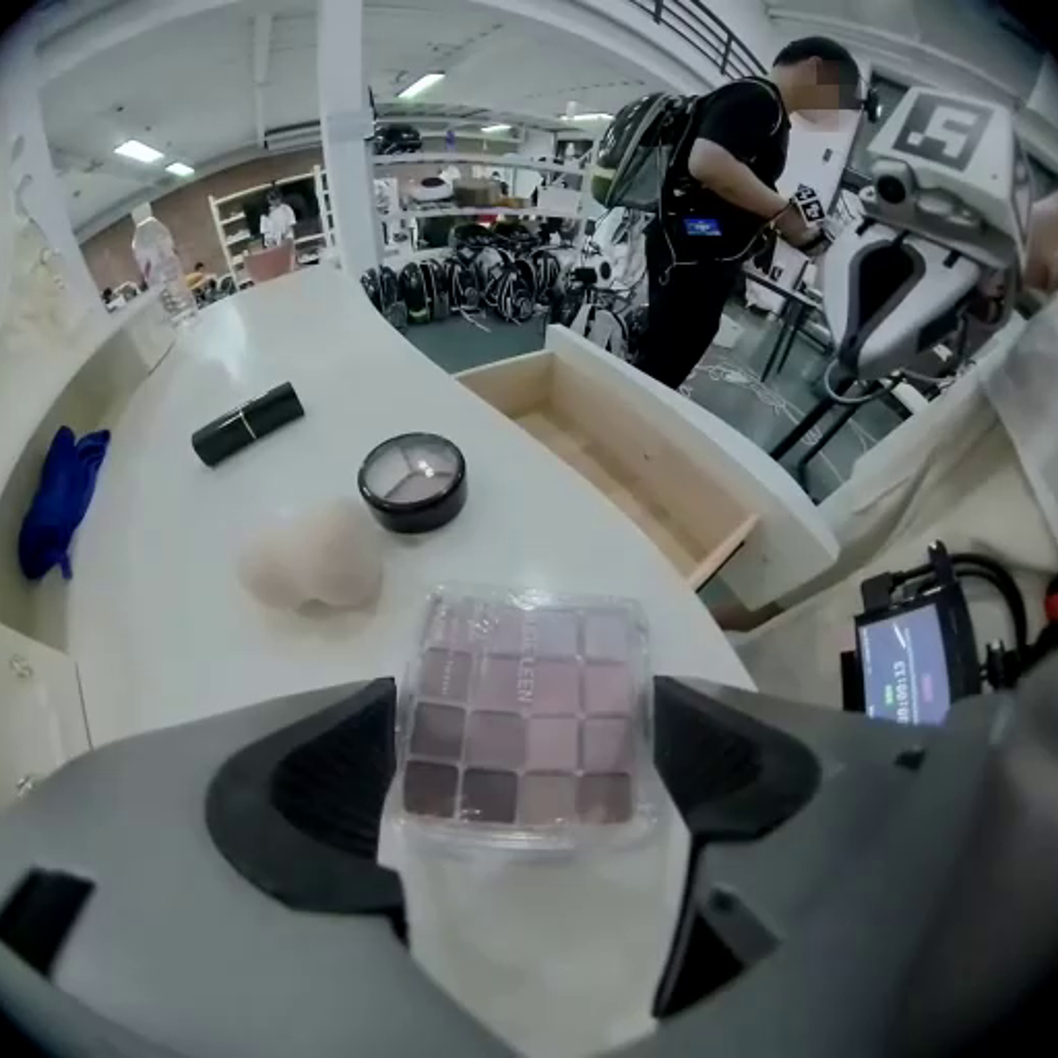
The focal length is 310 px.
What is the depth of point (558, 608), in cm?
12.5
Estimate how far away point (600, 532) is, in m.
0.148
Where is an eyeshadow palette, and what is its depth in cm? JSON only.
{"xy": [521, 740], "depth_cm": 9.7}
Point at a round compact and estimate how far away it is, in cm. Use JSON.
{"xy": [412, 480], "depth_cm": 13.3}
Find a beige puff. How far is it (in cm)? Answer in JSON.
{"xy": [325, 556], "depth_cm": 9.5}
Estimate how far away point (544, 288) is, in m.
2.216
